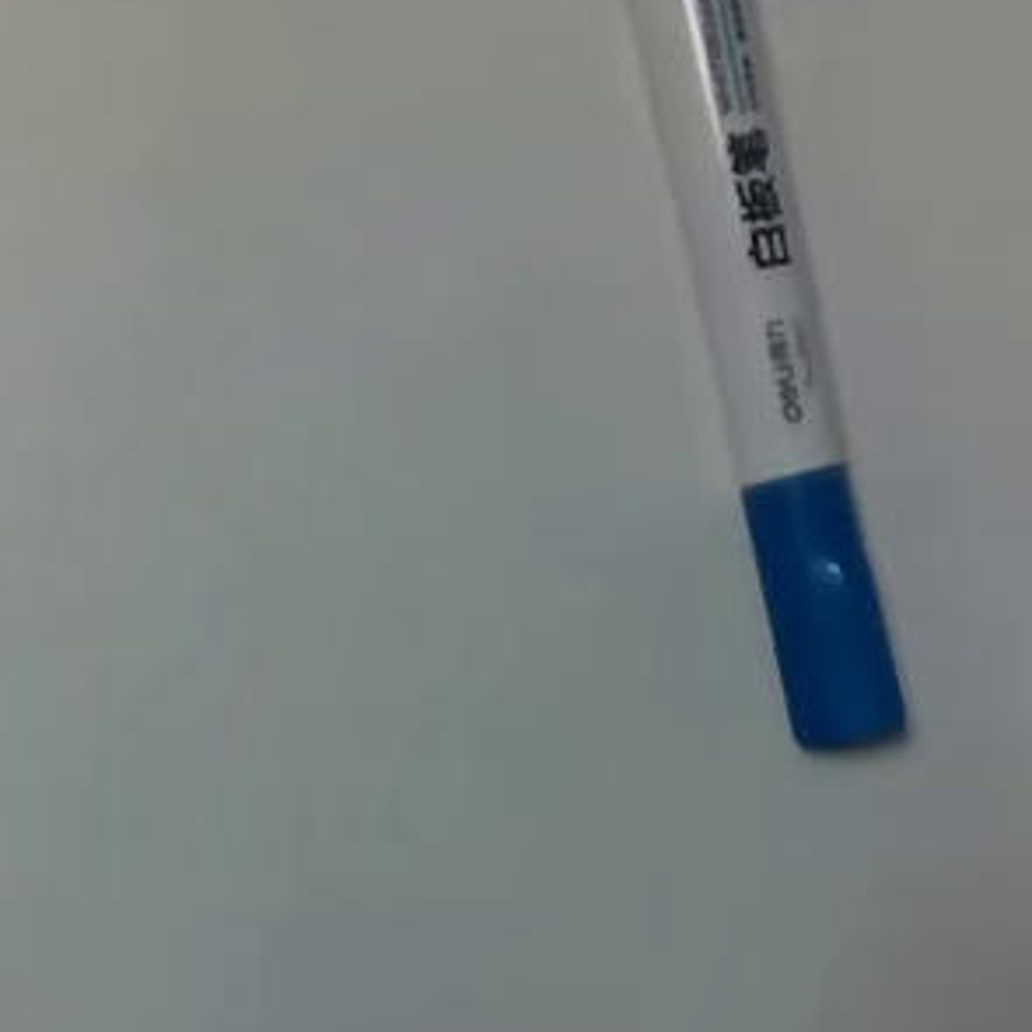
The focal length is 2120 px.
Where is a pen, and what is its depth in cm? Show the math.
Pixel: (704, 54)
Opposite edges: (720, 368), (822, 345)
Size in the image = sqrt((822 - 720)^2 + (368 - 345)^2) = 105 px
Physical size: about 1.4 cm
Depth = focal length * physical size / size in the image = 2120 * 1.4 / 105 = 28.3 cm
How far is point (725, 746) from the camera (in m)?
0.308
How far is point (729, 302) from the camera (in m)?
0.290
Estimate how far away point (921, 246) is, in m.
0.305
